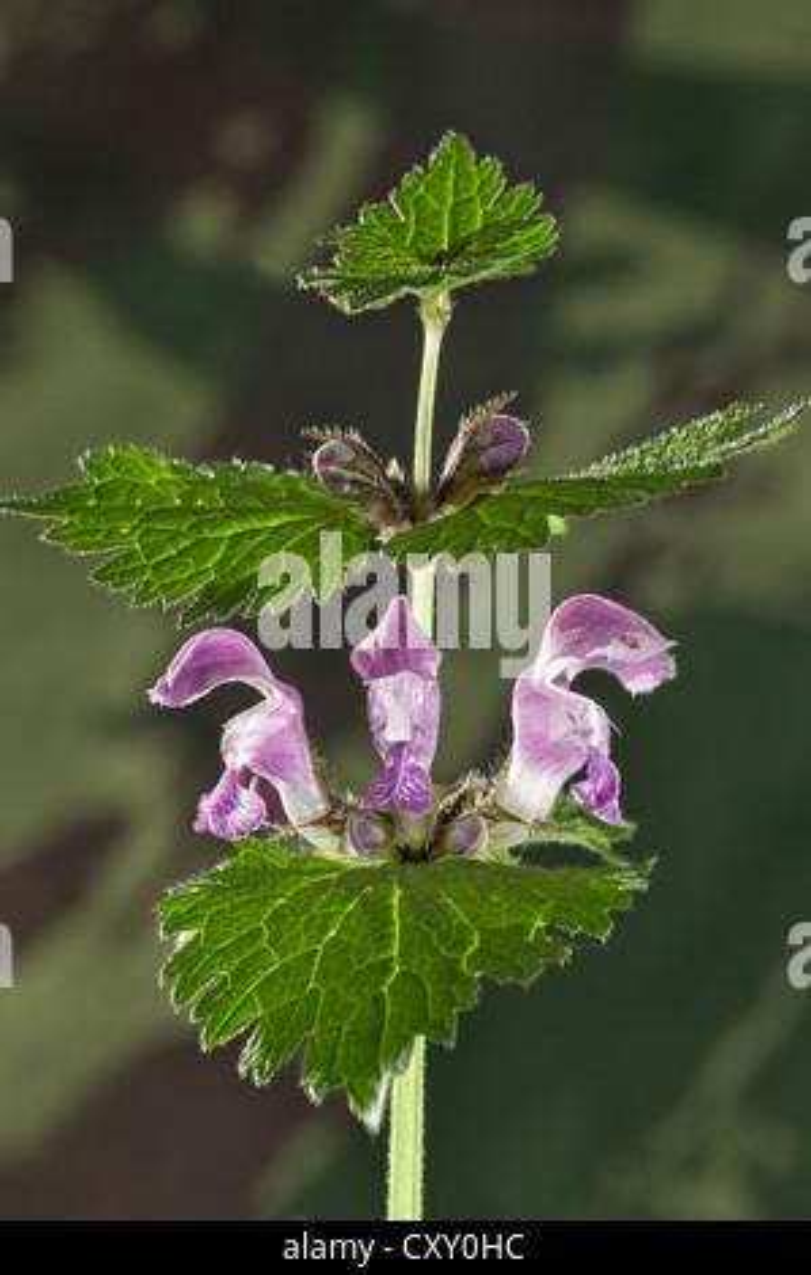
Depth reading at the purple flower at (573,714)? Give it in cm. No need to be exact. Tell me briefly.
Estimated at 29 centimetres.
